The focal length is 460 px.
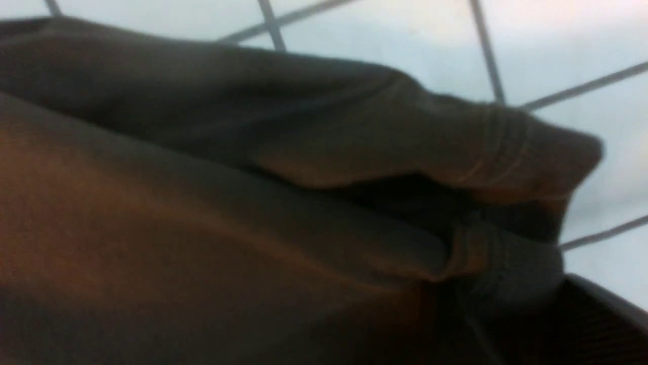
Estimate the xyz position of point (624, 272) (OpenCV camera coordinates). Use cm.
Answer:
(7.7, 2.2, 12.3)

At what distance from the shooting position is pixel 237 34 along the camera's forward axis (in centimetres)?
10.7

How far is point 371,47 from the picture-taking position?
0.11 m

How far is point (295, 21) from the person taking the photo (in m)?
0.11

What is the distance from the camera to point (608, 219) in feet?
0.39

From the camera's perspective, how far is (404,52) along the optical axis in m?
0.11

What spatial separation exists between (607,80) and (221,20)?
0.09m

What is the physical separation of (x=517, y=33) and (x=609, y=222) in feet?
0.18

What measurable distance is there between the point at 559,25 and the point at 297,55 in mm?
62

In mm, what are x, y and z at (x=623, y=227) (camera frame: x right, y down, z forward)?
(75, 9, 120)

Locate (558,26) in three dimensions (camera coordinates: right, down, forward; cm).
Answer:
(5.3, -3.9, 10.8)

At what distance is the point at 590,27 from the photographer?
0.356 ft

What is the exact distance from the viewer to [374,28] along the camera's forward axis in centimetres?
10.8

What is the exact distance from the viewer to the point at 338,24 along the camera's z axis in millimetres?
107

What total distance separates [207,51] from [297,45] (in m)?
0.02

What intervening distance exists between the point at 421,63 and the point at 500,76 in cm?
1.9

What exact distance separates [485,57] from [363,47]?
2.9cm

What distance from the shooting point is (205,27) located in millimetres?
107
